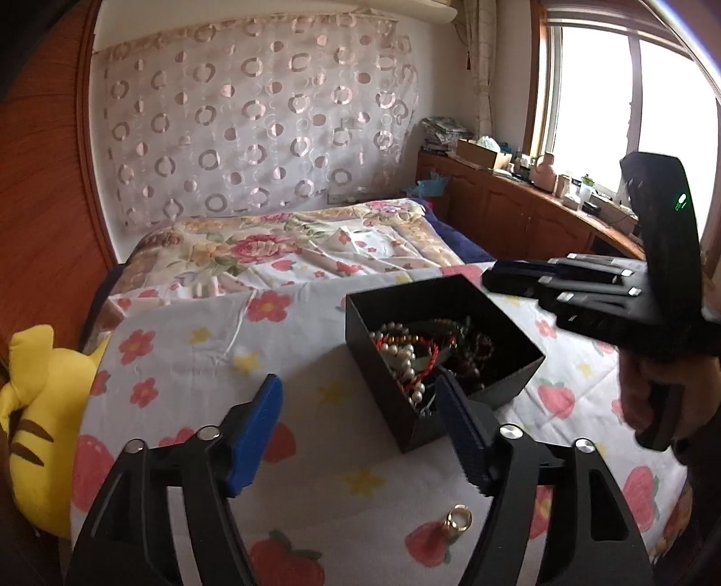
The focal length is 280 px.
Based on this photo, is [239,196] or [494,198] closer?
[494,198]

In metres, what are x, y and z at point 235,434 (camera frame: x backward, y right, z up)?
(-0.068, -0.036, -0.037)

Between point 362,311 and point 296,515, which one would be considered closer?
point 296,515

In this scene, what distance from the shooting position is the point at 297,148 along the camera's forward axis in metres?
1.664

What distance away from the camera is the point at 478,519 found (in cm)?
13.7

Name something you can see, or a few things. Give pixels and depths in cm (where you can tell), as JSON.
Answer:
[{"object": "bed", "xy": [189, 343], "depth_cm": 25.1}, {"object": "black box", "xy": [408, 419], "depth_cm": 15.9}, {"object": "small gold ring", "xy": [458, 519]}, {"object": "pearl strand", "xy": [408, 361]}, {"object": "red cord bracelet", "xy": [432, 357]}, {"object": "yellow plush toy", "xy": [32, 406]}]

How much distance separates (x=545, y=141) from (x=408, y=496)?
2.204 metres

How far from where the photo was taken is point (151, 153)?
123.5cm

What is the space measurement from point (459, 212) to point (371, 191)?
2.315ft

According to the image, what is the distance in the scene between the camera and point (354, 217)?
1233 millimetres

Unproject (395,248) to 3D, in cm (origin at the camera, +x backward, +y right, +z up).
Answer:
(-99.2, 13.1, 21.4)

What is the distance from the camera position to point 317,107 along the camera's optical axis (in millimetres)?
1516

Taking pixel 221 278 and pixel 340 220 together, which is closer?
pixel 221 278

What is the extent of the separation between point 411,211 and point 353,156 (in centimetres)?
91.5

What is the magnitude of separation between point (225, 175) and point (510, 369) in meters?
1.961

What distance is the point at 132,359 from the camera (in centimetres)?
22.1

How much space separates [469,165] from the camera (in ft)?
5.073

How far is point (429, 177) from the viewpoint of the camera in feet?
6.363
